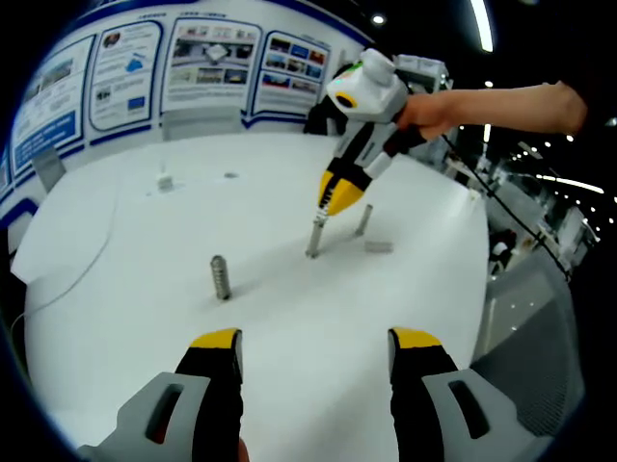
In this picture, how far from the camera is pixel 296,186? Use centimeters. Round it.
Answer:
48 centimeters from the camera.
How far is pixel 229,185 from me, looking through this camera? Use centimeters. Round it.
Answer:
42 centimeters.
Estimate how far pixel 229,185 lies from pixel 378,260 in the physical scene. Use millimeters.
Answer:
My estimate is 344 millimeters.
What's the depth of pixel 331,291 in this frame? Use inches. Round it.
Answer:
Depth: 10 inches.
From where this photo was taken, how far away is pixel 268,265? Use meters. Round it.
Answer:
Its depth is about 0.26 meters.
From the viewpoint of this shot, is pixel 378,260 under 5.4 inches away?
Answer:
no
